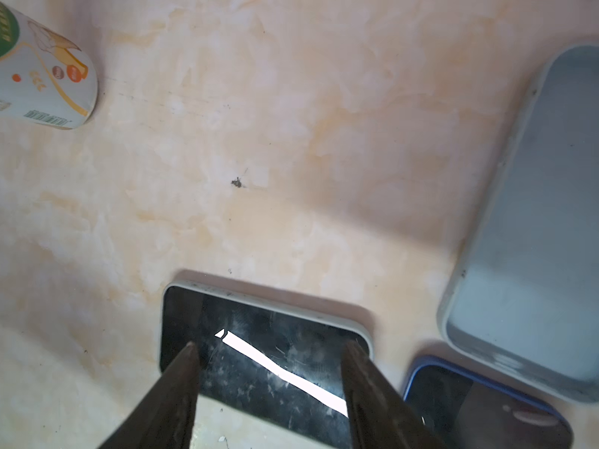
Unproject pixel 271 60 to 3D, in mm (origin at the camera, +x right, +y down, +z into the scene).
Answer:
(-19, -101, 162)

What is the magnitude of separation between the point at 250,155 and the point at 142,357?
180mm

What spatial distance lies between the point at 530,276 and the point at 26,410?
1.437 ft

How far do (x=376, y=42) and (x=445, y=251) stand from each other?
0.12 meters

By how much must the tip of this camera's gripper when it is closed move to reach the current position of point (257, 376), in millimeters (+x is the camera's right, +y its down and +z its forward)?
(-19, 48, 74)

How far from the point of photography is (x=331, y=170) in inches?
6.33

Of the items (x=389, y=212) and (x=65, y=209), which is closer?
(x=389, y=212)

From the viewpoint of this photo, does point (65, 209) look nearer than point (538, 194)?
No

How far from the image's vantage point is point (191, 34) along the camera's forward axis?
17.1cm

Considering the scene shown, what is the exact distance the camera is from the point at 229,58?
16.7cm

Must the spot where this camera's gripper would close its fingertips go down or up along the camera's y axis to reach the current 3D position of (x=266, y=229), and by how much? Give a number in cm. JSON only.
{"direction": "up", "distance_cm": 4.5}

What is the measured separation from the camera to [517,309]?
0.485 ft

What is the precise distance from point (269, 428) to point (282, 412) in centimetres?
2.6

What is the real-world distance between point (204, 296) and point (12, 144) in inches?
9.85

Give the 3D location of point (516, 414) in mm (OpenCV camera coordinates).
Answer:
(109, 90, 146)

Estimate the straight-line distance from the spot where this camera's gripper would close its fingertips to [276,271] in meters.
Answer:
0.08

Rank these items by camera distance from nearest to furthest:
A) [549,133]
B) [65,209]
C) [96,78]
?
[549,133] < [96,78] < [65,209]

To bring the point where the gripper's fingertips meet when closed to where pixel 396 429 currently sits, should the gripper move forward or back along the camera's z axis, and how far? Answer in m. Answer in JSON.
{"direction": "back", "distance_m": 0.034}

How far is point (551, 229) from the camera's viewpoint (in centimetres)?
14.3

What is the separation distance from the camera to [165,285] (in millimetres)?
191

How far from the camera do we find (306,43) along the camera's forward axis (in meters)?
0.16

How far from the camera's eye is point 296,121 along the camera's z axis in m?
0.16

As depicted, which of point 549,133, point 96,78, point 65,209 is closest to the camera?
point 549,133

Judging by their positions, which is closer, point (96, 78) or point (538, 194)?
point (538, 194)

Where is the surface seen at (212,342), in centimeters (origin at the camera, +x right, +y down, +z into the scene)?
(-6.3, 7.8, 17.6)

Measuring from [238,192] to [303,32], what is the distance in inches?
4.11

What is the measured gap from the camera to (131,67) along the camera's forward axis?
0.18 meters
